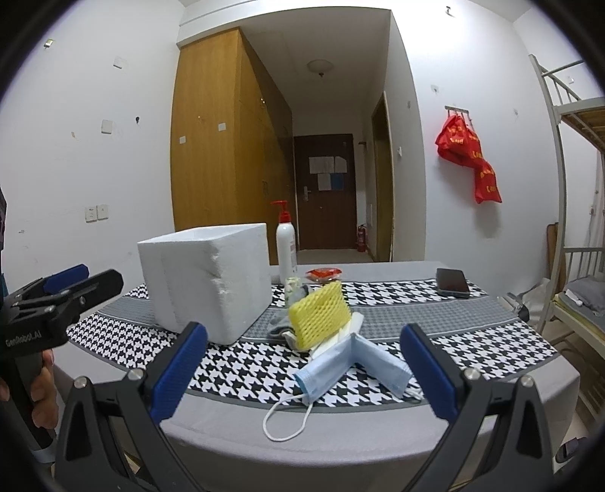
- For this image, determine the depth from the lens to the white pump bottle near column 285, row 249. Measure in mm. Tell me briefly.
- Close to 538 millimeters.
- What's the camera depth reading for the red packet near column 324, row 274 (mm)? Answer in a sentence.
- The camera is 557 millimeters from the red packet near column 324, row 274.
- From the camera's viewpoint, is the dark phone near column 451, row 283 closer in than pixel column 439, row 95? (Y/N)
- Y.
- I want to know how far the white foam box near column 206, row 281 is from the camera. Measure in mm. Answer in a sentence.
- The white foam box near column 206, row 281 sits about 295 millimeters away.
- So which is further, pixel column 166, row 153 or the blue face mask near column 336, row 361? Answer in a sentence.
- Pixel column 166, row 153 is more distant.
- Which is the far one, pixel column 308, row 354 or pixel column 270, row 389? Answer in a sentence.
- Pixel column 308, row 354 is further away.
